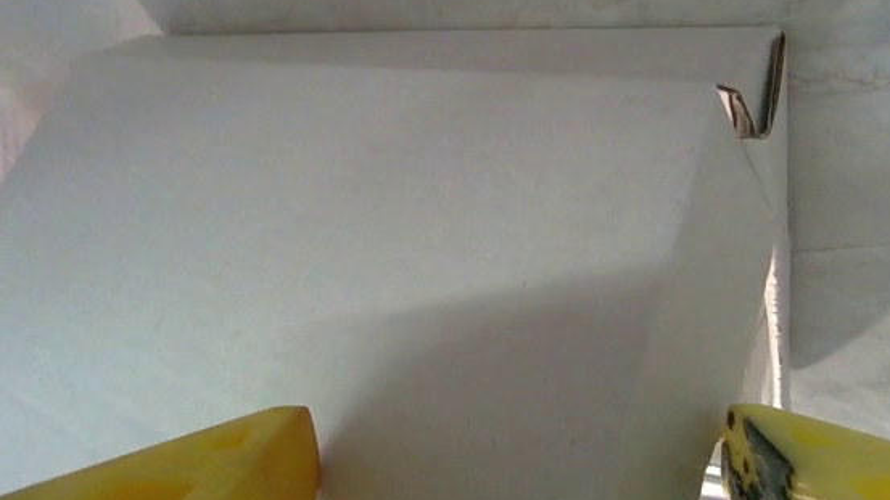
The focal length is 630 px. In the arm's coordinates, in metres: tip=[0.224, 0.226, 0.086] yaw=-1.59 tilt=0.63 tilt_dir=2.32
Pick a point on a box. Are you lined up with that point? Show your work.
Box: at (485, 246)
Spot straight below the gripper: (517, 438)
Error right in the image ≈ -0.016 m
Error up in the image ≈ 0.013 m
Image right, in the arm's axes = (cos(yaw), sin(yaw)) = (cos(-1.59), sin(-1.59)) = (-0.019, -1.000)
Image up, in the arm's axes = (-sin(yaw), cos(yaw)) = (1.000, -0.019)
Move = error right × image right + error up × image up = -0.016 × (-0.019, -1.000) + 0.013 × (1.000, -0.019) = (0.013, 0.016) m
New position = tip + move = (0.224, 0.226) + (0.013, 0.016) = (0.237, 0.242) m
Length of the move = √(0.013² + 0.016²) = 0.021 m
Lined up (within 0.02 m)? 0.021 ≥ 0.02, so no
